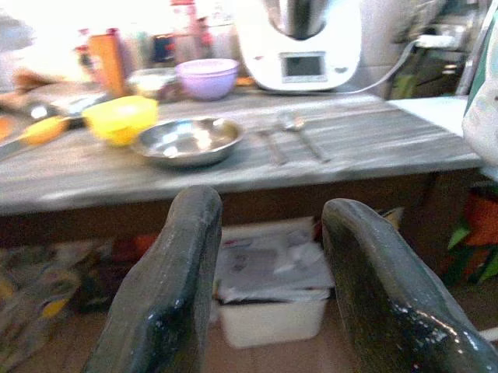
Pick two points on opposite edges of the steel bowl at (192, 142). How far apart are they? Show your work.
True size ~ 14.1 cm
Endpoints: (133, 146), (239, 140)
Size in pixels = sqrt((239 - 133)**2 + (146 - 140)**2) = 106 px
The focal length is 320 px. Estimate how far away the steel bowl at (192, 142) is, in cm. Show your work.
Distance from the camera = focal length * true size / size in pixels = 320 * 14.1 / 106 = 42.6 cm
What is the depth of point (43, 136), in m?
0.507
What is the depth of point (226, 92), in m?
0.717
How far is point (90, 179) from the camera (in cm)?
40.4
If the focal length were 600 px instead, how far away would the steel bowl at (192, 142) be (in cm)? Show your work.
Distance from the camera = focal length * true size / size in pixels = 600 * 14.1 / 106 = 79.8 cm
